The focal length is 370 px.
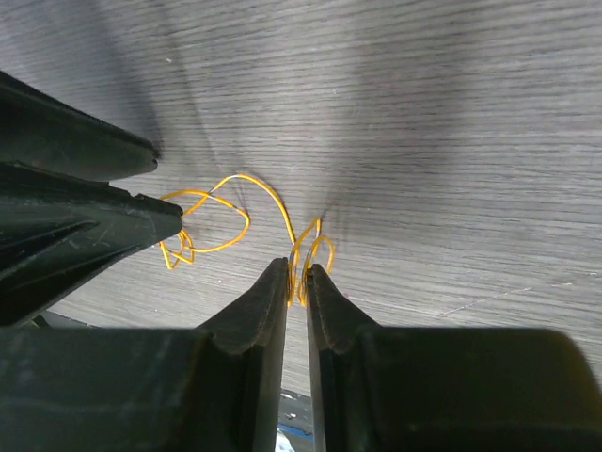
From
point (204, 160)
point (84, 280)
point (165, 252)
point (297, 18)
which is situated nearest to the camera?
point (297, 18)

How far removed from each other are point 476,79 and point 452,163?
28 millimetres

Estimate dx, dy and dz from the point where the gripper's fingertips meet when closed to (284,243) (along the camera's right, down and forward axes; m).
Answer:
(-0.006, -0.009, 0.032)

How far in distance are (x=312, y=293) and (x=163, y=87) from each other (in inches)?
4.35

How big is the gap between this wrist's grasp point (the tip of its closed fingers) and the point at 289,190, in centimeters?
3.5

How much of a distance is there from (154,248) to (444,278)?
6.77 inches

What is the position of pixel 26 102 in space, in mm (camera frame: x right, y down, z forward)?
(-99, -44, 131)

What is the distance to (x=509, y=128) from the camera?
111 mm

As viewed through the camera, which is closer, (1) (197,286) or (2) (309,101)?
(2) (309,101)

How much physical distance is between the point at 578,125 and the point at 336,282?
0.379 feet

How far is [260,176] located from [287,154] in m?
0.019

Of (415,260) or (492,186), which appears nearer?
(492,186)

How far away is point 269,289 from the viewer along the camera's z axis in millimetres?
110

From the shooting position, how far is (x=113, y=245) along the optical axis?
144 mm

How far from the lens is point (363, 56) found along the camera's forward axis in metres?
0.116

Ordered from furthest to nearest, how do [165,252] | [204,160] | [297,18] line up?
[165,252]
[204,160]
[297,18]

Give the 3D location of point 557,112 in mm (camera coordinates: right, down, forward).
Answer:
(72, -32, 103)

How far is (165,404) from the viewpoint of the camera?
0.031 meters

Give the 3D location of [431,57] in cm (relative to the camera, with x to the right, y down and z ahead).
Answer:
(3.8, -5.0, 10.8)

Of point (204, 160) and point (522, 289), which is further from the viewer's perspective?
point (204, 160)

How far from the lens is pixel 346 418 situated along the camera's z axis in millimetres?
52

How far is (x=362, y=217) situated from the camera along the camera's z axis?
15.3 centimetres

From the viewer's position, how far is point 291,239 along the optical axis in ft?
0.582

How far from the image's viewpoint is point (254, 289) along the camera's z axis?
0.110 meters

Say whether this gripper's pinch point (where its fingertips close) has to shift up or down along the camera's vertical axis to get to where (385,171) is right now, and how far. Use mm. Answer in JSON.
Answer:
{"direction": "up", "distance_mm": 38}

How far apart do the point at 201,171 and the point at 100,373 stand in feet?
0.496

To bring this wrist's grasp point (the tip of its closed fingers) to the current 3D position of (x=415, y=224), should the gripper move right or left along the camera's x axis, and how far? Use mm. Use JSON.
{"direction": "right", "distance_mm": 47}
